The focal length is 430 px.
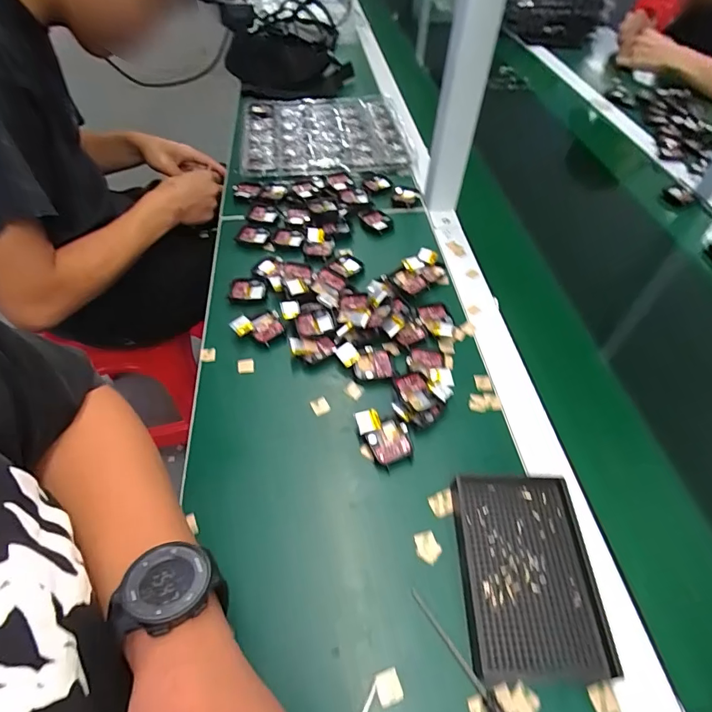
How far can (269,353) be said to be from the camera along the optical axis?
1.537 ft

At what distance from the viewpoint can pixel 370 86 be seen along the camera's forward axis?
936 mm

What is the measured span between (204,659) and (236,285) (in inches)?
15.47

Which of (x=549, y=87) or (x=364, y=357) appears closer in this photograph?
(x=364, y=357)

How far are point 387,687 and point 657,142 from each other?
970mm

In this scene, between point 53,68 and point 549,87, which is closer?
point 53,68

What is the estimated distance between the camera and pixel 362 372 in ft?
1.479

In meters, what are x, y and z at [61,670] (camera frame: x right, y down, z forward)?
(-0.133, 0.143, 0.197)

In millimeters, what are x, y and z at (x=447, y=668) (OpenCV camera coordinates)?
(62, 211, 293)

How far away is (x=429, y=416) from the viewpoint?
0.408m

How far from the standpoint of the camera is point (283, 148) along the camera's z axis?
29.06 inches

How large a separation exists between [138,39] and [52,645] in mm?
744

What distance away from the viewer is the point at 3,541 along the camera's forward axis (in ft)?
0.613

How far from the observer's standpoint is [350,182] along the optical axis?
66.1 centimetres

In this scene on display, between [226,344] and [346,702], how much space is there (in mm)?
335

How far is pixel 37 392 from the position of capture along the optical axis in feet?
0.862

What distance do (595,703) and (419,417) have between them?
23.0cm

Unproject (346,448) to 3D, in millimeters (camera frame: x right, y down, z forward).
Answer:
(-9, 85, 402)

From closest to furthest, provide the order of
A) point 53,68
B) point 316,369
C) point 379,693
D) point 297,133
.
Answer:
point 379,693 → point 316,369 → point 53,68 → point 297,133

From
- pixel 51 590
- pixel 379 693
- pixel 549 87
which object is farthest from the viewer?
pixel 549 87

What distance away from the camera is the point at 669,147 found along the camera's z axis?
2.556 ft

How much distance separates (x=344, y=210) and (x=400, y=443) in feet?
1.189

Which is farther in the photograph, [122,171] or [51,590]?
[122,171]
